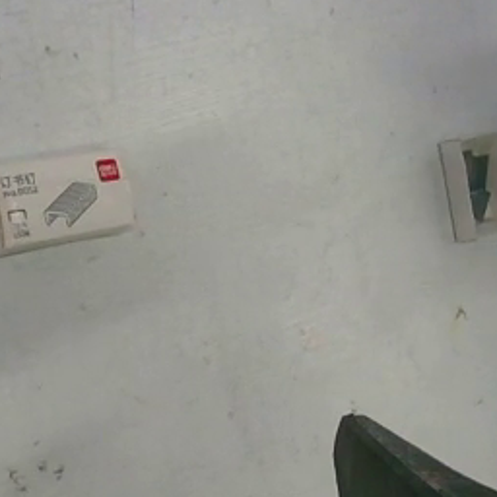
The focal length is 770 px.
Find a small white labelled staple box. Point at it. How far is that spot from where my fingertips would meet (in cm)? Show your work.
Where the fingertips would meet: pixel (135, 430), depth ≈ 14.9 cm
Small white labelled staple box: pixel (68, 197), depth ≈ 28.3 cm
Forward = object depth - fingertip depth = 28.3 - 14.9 = 13.4 cm
Right of the fingertips ≈ -2.9 cm
Down from the fingertips ≈ -7.1 cm
Distance = sqrt(forward^2 + right^2 + down^2) = sqrt(13.4^2 + (-2.9)^2 + (-7.1)^2) = 15.4 cm
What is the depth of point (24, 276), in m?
0.293
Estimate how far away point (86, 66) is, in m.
0.301
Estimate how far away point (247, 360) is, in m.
0.340
